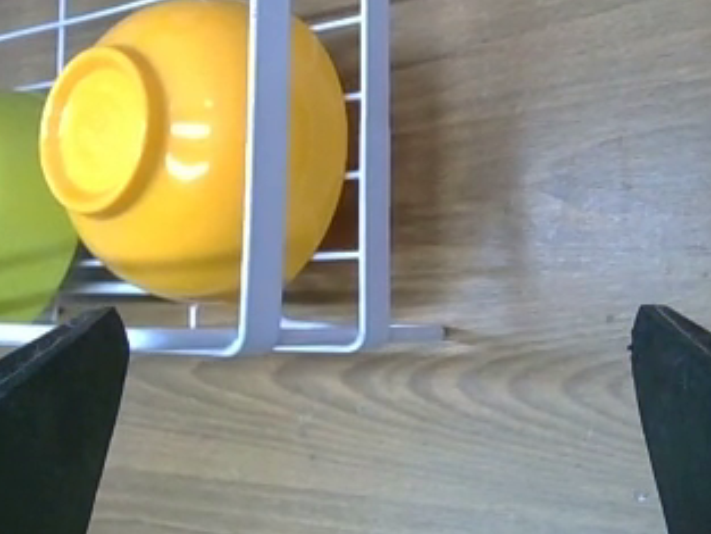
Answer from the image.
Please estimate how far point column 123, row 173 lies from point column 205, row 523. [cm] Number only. 18.1
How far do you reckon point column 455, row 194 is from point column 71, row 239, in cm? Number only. 15.4
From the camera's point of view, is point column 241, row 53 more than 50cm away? No.
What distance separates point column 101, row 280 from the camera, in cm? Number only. 41.4
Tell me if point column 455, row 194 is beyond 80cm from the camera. No.
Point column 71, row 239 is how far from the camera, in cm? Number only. 36.0
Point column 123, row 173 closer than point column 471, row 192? Yes.
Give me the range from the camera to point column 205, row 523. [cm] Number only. 38.9
